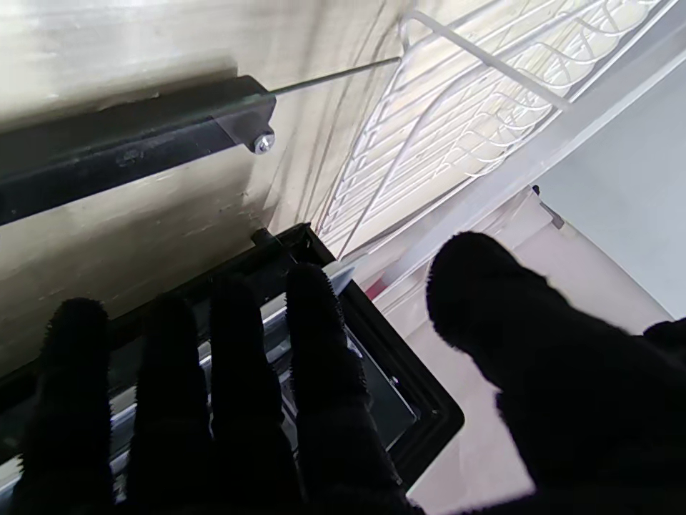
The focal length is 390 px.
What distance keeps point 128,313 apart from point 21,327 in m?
0.062

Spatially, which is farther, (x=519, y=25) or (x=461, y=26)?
(x=519, y=25)

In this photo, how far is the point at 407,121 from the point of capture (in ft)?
1.068

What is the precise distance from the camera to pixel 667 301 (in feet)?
2.913

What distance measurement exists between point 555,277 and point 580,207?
0.764 ft

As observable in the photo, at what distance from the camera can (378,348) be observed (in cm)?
26.9

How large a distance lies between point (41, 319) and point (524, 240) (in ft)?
2.817

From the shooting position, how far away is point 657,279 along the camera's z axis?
0.894 meters

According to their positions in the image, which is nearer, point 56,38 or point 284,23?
point 56,38

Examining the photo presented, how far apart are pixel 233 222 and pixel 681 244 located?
955mm

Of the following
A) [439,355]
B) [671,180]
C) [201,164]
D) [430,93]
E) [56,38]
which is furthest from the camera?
[671,180]

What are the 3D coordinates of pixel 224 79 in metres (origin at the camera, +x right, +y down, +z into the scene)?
(-0.048, -0.072, 0.151)

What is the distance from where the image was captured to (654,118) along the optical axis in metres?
0.873

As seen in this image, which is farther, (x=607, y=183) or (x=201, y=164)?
(x=607, y=183)

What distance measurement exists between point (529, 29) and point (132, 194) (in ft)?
1.095

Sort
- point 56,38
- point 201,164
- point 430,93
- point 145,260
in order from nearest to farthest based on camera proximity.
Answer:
1. point 56,38
2. point 201,164
3. point 145,260
4. point 430,93

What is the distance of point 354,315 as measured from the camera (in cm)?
27.3

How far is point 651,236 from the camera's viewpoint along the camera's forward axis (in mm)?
896

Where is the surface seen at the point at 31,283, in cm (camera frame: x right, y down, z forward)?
(-14.7, 1.2, 16.5)

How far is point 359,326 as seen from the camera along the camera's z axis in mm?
272

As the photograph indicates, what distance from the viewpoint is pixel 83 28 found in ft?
0.323

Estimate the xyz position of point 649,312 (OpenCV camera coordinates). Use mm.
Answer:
(580, 105, 840)

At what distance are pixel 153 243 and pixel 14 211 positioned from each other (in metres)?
0.111
